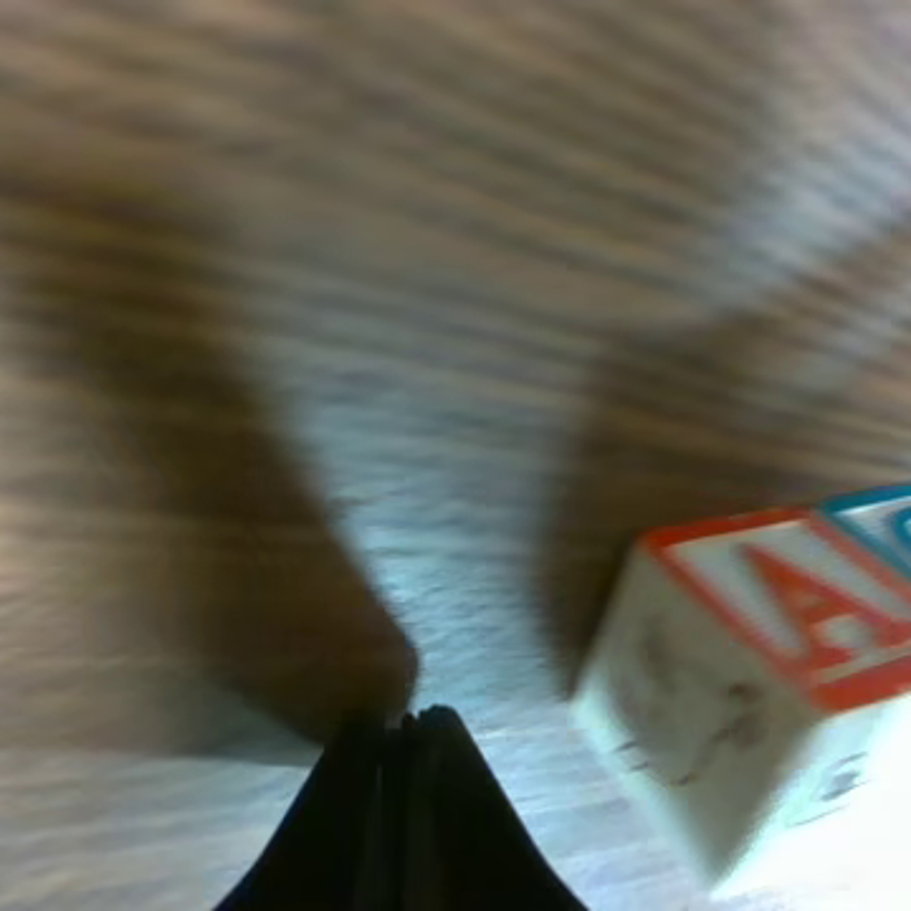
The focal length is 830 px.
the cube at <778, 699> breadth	40 millimetres
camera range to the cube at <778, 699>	79 millimetres
